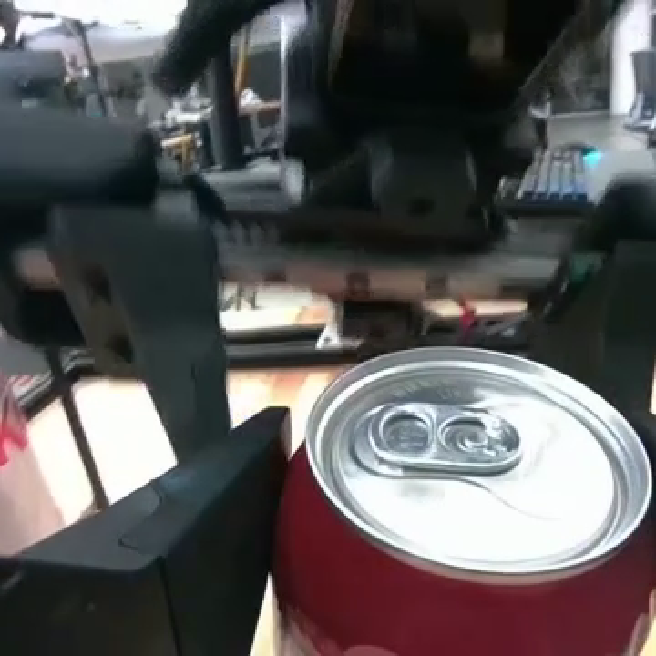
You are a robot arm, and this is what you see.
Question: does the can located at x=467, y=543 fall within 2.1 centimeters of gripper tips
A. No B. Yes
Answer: A. No

